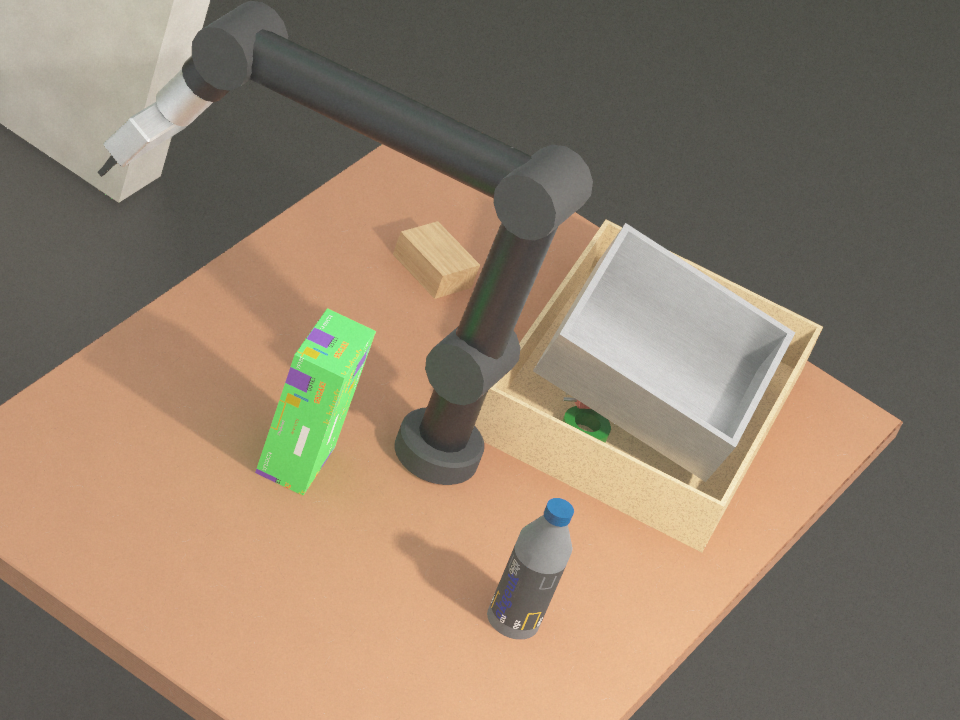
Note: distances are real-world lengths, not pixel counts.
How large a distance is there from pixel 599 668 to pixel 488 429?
13.84 inches

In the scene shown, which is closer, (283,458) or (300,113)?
(283,458)

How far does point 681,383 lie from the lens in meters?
3.561

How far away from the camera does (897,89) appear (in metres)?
5.709

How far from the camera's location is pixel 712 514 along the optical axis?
3429 mm

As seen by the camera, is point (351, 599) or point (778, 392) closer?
point (351, 599)

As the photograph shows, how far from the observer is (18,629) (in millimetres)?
4048

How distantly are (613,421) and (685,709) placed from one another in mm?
919

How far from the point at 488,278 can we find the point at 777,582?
1435 mm

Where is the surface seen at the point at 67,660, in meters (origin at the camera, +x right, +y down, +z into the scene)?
(-0.550, 0.400, 4.032)

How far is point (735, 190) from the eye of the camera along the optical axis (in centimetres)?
530.4

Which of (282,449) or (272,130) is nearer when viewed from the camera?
(282,449)

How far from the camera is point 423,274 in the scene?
3.674 metres

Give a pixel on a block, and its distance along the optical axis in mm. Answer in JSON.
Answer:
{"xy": [436, 259], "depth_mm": 3667}

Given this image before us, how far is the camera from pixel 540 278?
376.1 centimetres

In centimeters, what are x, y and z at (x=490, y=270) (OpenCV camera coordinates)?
(1.1, -9.6, 325.6)

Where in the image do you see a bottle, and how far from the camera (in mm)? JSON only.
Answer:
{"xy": [532, 573], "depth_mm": 3207}

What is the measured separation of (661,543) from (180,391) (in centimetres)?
57.4

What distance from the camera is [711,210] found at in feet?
17.183
